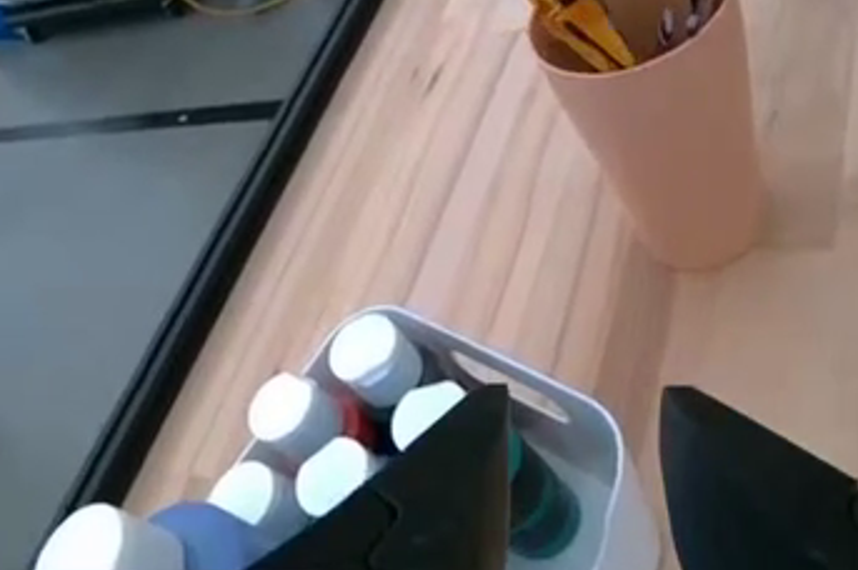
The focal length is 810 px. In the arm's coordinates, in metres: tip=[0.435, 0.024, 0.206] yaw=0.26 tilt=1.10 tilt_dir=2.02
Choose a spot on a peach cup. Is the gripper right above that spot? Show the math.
Peach cup: pixel (666, 93)
Going straight down, the gripper lands: below the picture
Gap right in the picture: about 0.014 m
Gap up in the picture: about 0.177 m
Picture right, in the arm's axes = (cos(yaw), sin(yaw)) = (cos(0.26), sin(0.26)) = (0.966, 0.257)
Picture up, in the arm's axes = (-sin(yaw), cos(yaw)) = (-0.257, 0.966)
Move = gap right * picture right + gap up * picture up = 0.014 * (0.966, 0.257) + 0.177 * (-0.257, 0.966) = (-0.032, 0.175) m
New position = tip + move = (0.435, 0.024) + (-0.032, 0.175) = (0.403, 0.199) m
Length of the move = sqrt((-0.032)^2 + 0.175^2) = 0.178 m
Lined up (within 0.02 m)? 0.178 >= 0.02, so no
